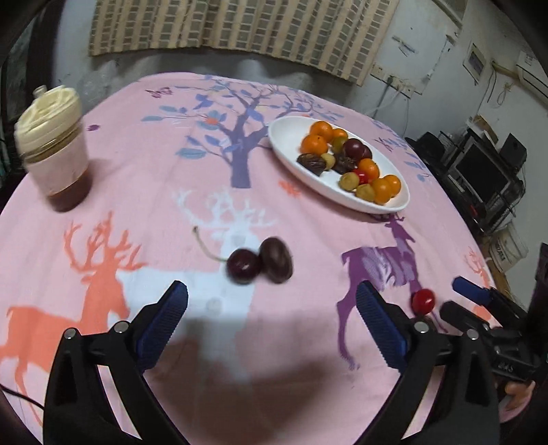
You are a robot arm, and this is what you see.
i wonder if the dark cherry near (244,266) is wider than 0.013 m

yes

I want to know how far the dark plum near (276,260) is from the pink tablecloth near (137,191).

It's about 0.163 m.

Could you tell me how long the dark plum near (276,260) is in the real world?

0.039 m end to end.

